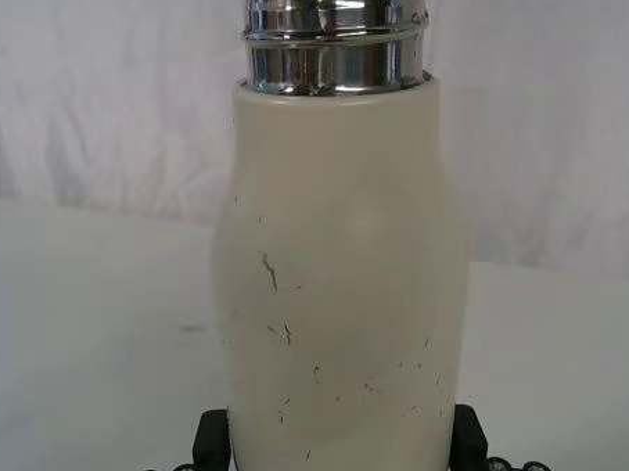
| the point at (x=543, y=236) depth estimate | 19.8 in |
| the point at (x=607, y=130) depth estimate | 17.8 in |
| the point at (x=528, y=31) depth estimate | 17.4 in |
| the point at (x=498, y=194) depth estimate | 19.7 in |
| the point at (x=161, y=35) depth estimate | 21.6 in |
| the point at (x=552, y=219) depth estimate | 19.5 in |
